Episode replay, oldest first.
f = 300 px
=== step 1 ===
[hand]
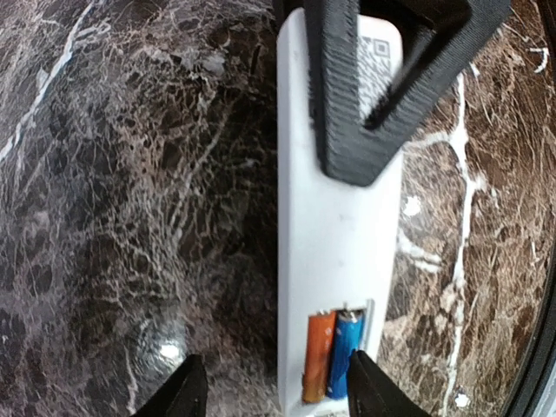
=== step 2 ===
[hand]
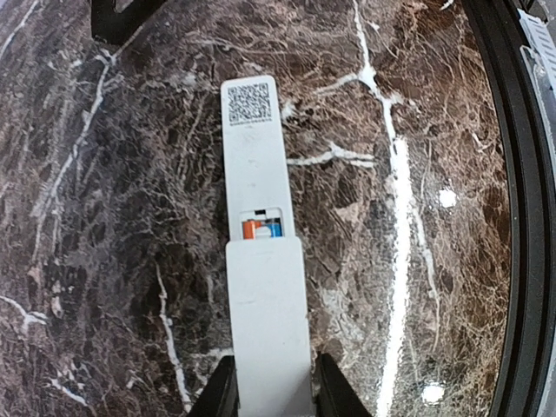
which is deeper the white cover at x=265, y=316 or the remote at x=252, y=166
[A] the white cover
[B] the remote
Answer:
B
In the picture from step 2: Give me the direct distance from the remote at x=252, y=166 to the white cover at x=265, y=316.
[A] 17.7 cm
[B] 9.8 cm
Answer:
B
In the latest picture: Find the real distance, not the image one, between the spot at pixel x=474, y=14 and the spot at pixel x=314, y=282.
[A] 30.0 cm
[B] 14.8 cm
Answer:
A
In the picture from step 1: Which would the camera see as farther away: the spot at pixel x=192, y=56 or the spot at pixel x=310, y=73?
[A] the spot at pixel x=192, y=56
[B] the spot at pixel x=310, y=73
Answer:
A
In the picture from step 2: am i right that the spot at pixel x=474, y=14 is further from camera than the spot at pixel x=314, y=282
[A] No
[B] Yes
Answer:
B
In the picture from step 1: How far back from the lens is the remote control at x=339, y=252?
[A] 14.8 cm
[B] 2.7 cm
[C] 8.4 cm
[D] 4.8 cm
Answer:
C
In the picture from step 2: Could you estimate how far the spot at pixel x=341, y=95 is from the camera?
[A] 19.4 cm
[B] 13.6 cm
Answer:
A
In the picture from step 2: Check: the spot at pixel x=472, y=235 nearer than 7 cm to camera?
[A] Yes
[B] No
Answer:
B
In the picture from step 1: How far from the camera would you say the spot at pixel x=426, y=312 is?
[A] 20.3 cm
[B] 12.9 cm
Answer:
B
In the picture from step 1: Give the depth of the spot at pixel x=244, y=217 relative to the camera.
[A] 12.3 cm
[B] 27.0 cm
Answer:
A
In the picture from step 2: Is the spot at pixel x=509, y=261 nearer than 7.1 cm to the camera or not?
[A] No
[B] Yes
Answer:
A
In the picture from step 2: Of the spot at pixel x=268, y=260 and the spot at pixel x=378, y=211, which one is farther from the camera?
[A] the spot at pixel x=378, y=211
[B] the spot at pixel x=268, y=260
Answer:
A
